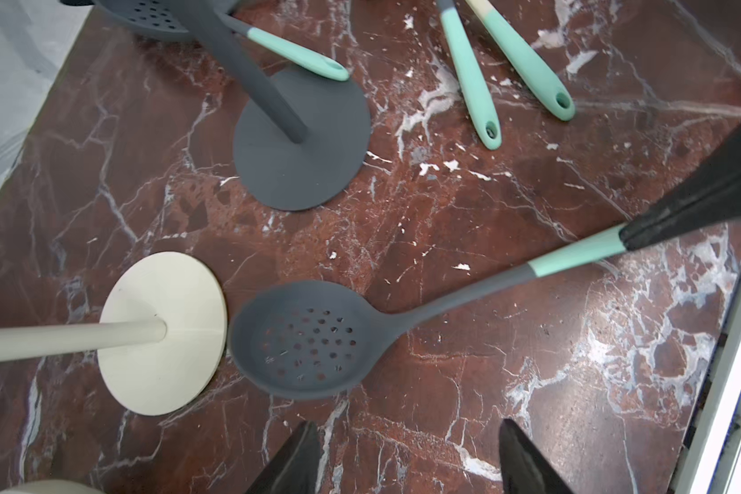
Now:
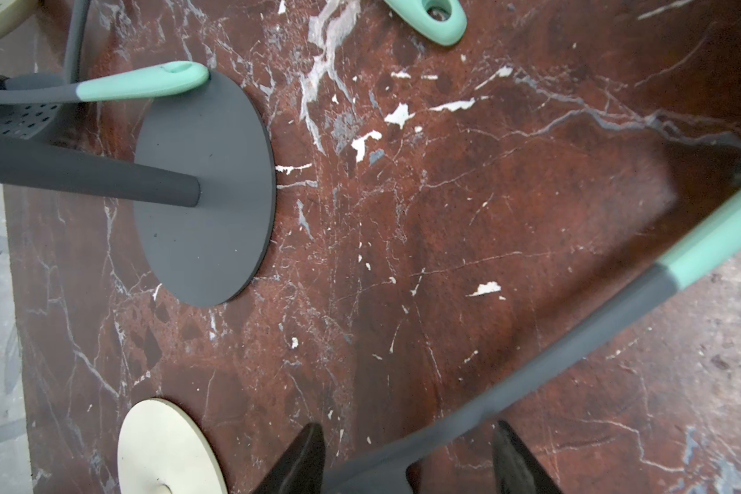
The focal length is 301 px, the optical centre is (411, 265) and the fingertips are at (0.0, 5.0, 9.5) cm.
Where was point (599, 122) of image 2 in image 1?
[537, 216]
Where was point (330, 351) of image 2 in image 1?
[357, 268]
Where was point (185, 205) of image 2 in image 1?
[291, 139]
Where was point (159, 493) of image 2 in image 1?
[152, 325]
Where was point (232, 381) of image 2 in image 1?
[269, 264]
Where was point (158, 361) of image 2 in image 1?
[200, 228]
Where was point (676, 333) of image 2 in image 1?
[535, 315]
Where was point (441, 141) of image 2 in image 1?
[468, 188]
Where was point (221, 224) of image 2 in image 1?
[311, 163]
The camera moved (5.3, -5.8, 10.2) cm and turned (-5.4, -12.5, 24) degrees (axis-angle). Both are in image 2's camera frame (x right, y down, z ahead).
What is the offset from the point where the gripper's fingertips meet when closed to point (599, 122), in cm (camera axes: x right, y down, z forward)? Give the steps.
Same point in image 1: (537, 216)
Lens distortion: small, but non-square pixels can throw off triangulation
Depth ≈ 10.8 cm
Right of the camera ≈ 6.7 cm
Down from the camera ≈ -4.8 cm
From the fingertips = (right, down, depth) - fingertips = (6.7, -4.8, 10.8) - (0.0, 5.0, 9.5) = (6.7, -9.8, 1.3) cm
Would closing now pinch that exact spot? no
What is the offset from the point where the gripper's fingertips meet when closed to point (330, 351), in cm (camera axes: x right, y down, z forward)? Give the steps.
Same point in image 1: (357, 268)
Lens distortion: small
Corrected for the turn = (357, 268) rotated by (5.4, 12.5, -24) degrees = (421, 248)
Disparity in y = 248 - 351 = -103 px
Pixels from centre = 248 - 265 = -17 px
Depth = (focal length · move down - pixels from centre · move ahead) / disparity = (301 · (-5.8) - (-17) · 10.2) / (-103) = (-1745.8 - (-173.4)) / (-103) = -1572.4 / (-103) = 15.3 cm
Right of the camera ≈ -4.1 cm
Down from the camera ≈ 4.1 cm
From the fingertips = (right, down, depth) - fingertips = (-4.1, 4.1, 15.3) - (0.0, 5.0, 9.5) = (-4.1, -0.9, 5.8) cm
Would closing now pinch that exact spot? no
